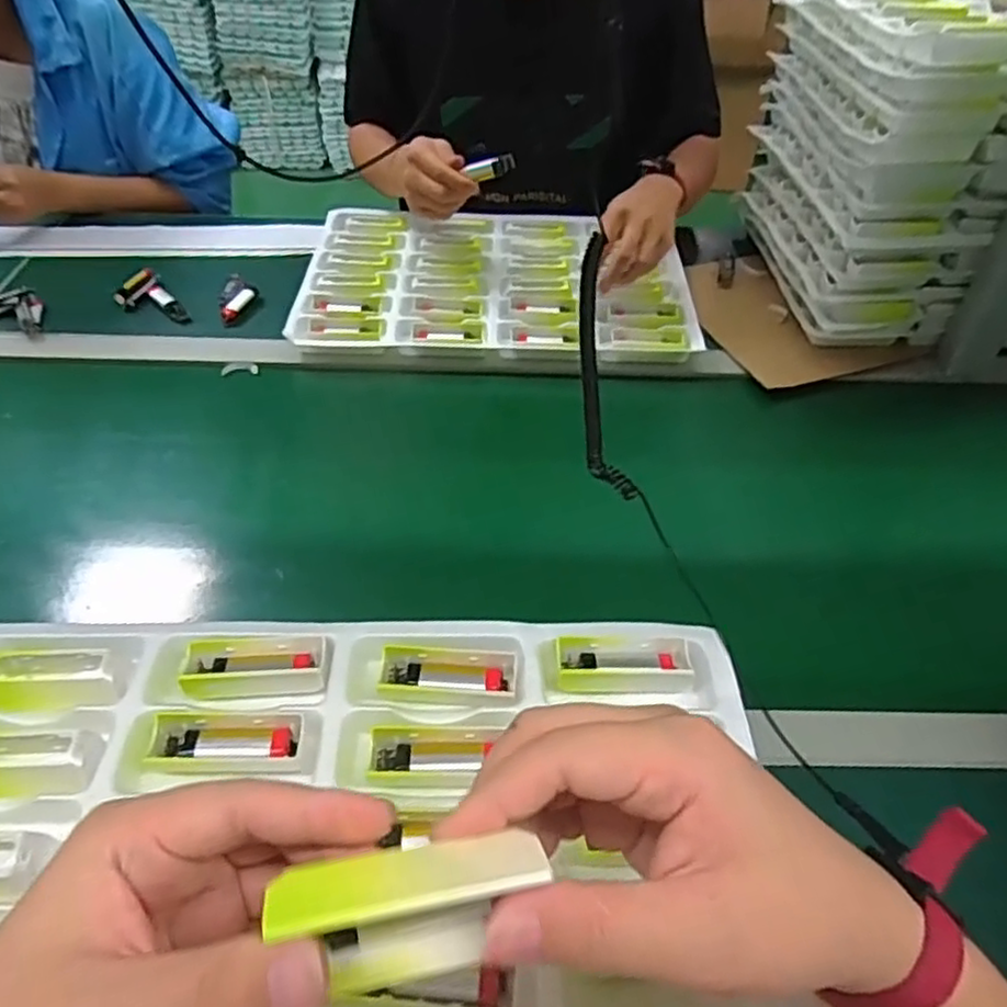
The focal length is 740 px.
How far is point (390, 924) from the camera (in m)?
0.195
